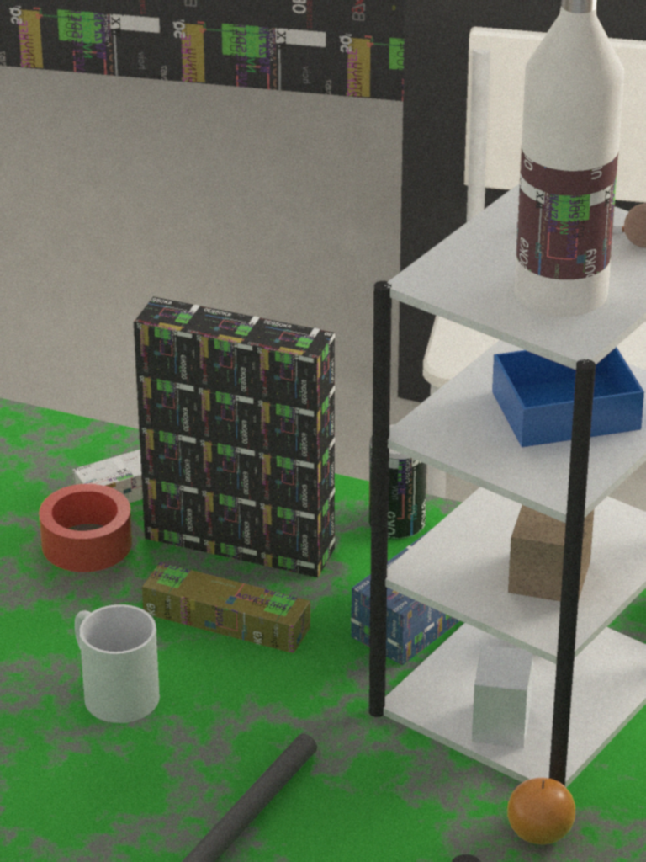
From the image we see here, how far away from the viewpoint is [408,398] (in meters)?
4.760

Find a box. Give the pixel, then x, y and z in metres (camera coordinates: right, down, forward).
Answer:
(226, 607), at (-0.106, 0.193, 2.836)

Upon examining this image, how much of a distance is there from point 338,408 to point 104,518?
5.779 ft

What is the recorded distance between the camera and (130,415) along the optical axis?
4728 mm

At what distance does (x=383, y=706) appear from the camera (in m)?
2.744

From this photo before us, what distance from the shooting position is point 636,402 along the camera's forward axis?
2533 millimetres

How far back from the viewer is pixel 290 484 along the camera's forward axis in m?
2.876

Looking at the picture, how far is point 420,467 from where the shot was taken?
116.09 inches

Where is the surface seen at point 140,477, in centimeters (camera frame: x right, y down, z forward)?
(-21.4, 5.5, 304.3)

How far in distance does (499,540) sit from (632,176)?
163.3 centimetres

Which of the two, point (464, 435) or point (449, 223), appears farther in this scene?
point (449, 223)

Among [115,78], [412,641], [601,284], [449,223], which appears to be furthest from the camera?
[115,78]

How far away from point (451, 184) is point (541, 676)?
1.817m

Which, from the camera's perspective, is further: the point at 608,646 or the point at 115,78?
the point at 115,78

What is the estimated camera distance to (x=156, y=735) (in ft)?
8.945

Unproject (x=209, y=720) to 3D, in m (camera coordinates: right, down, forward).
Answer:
(-0.120, 0.307, 2.745)

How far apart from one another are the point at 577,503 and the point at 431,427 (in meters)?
0.206

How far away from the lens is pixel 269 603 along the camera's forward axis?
111.84 inches
